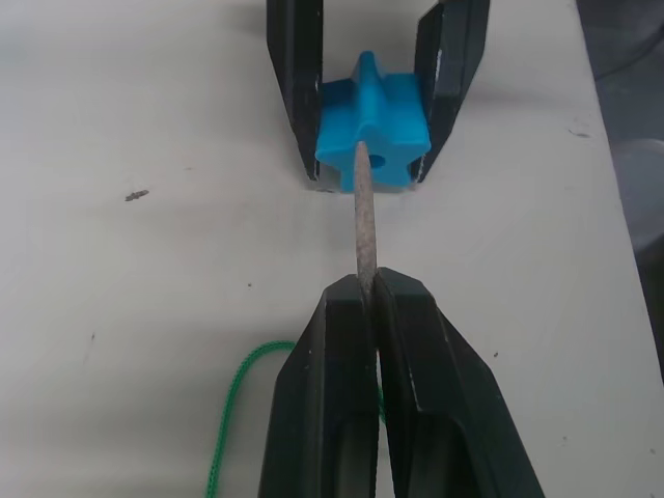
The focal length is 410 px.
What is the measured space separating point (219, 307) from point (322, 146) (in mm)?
58

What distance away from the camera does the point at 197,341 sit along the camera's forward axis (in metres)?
0.122

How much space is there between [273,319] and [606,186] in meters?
0.127

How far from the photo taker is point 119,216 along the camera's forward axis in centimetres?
13.9

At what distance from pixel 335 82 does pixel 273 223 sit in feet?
0.162

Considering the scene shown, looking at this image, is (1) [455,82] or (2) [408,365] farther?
(1) [455,82]

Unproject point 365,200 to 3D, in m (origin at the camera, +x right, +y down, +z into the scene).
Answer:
(0.009, -0.012, 0.106)

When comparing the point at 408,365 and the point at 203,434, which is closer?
the point at 408,365

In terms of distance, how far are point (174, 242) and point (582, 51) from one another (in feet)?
0.598

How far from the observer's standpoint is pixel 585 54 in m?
0.171

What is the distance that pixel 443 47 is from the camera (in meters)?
0.107

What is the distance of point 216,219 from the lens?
0.453 feet

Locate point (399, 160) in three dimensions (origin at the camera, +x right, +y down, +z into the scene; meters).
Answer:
(0.019, -0.026, 0.118)

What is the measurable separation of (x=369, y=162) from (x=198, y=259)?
64mm

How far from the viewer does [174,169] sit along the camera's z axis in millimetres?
145

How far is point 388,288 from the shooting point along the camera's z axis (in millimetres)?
79

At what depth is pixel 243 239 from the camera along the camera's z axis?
13.5 centimetres

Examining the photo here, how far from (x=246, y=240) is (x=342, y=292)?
6.3 cm

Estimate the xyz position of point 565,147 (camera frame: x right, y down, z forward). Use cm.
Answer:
(8.8, -3.8, 15.2)

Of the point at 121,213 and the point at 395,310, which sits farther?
the point at 121,213

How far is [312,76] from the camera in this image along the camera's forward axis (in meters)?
0.115
